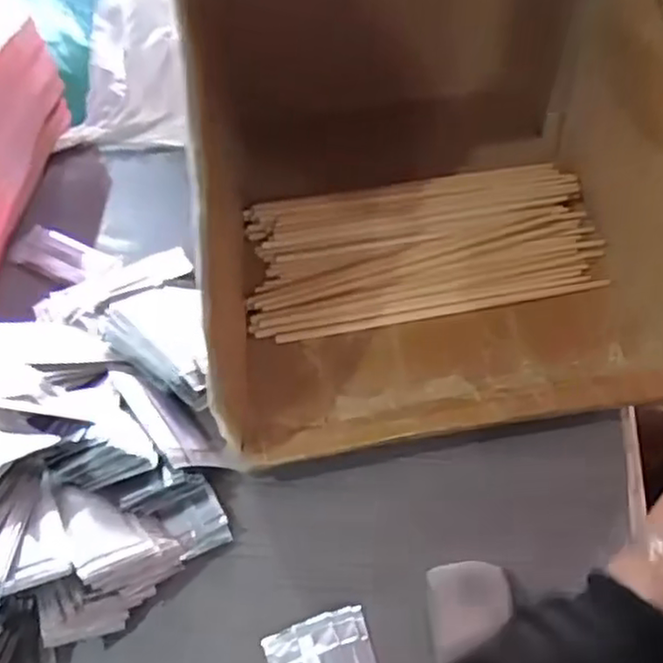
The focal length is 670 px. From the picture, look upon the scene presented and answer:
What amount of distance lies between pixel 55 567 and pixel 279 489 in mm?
163

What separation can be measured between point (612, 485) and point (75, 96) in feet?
2.966

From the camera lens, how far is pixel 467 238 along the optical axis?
0.640 metres

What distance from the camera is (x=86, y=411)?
524 millimetres

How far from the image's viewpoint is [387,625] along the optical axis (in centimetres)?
42.9

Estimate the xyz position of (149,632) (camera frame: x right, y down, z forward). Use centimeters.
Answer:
(-12.4, 20.7, 44.2)

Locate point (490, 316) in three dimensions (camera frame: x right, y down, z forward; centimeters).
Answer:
(14.0, -1.0, 58.5)

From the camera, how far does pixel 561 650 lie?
0.314m

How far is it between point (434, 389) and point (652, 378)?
16.9 centimetres

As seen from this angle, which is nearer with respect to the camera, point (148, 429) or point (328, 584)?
point (328, 584)

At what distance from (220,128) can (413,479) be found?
530 millimetres

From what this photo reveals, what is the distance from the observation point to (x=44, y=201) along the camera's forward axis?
2.563ft

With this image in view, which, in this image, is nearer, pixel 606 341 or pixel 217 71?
pixel 606 341

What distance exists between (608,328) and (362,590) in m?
0.301

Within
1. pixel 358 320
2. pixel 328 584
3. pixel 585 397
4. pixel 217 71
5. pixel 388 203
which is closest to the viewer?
pixel 328 584

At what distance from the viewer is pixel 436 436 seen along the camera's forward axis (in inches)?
20.04

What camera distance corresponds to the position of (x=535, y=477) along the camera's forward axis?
0.500 meters

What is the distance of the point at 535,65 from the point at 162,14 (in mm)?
437

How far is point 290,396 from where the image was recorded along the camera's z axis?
540 mm

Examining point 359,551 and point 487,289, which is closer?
point 359,551

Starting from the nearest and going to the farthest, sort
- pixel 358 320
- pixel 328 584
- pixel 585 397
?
1. pixel 328 584
2. pixel 585 397
3. pixel 358 320

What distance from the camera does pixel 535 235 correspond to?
2.091ft

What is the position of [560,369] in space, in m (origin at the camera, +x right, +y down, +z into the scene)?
(0.185, 0.032, 0.526)
